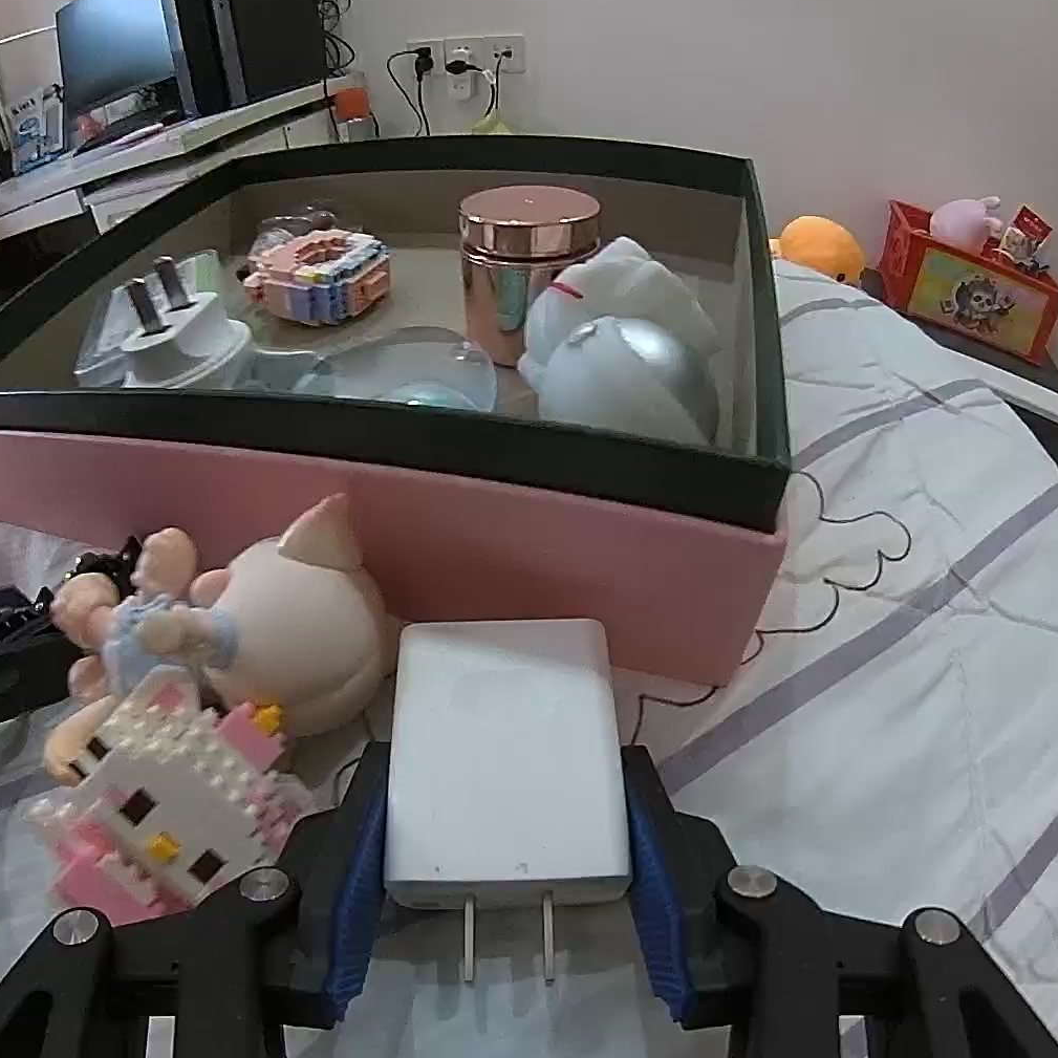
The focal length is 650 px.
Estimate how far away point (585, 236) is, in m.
0.173
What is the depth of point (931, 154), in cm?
77.3
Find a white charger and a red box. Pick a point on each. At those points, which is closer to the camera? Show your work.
White charger: pixel (504, 790), depth ≈ 10.2 cm
Red box: pixel (983, 297), depth ≈ 77.7 cm
Depths: 10.2 < 77.7
Closer: white charger
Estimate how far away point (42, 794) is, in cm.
12.3
